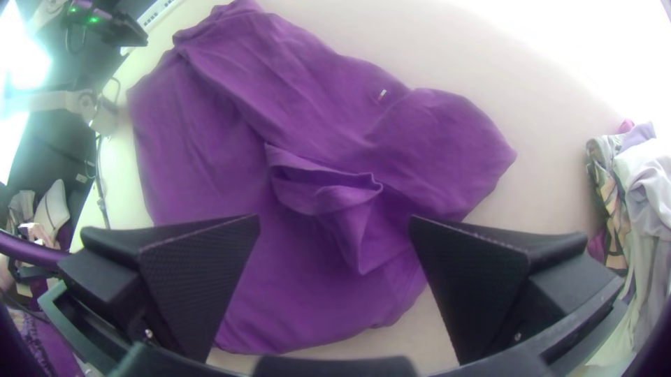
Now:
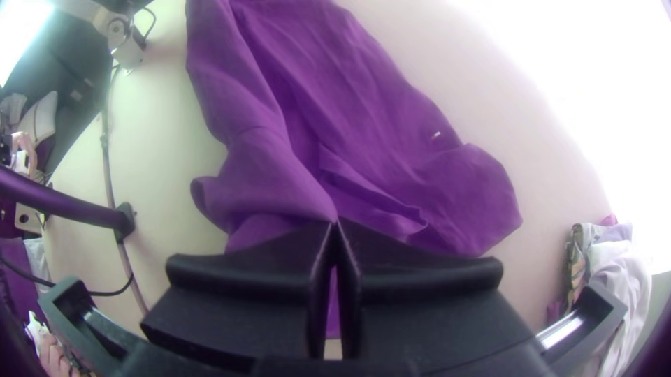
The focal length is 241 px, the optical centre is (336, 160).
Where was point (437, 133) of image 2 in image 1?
[383, 92]
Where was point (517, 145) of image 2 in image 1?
[489, 77]
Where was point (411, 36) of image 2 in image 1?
[343, 13]
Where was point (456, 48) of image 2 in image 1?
[392, 7]
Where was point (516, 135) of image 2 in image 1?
[485, 67]
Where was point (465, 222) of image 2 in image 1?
[439, 175]
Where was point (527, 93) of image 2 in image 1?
[485, 23]
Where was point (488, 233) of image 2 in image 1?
[474, 180]
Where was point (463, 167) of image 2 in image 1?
[416, 114]
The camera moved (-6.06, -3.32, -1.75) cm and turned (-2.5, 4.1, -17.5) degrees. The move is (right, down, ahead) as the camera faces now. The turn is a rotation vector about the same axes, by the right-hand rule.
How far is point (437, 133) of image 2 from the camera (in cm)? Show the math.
In image 1: (383, 92)
Lens distortion: too large to triangulate
Estimated depth ≈ 24.6 cm
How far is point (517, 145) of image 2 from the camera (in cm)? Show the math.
In image 1: (489, 77)
Lens distortion: too large to triangulate
Estimated depth ≈ 27.0 cm
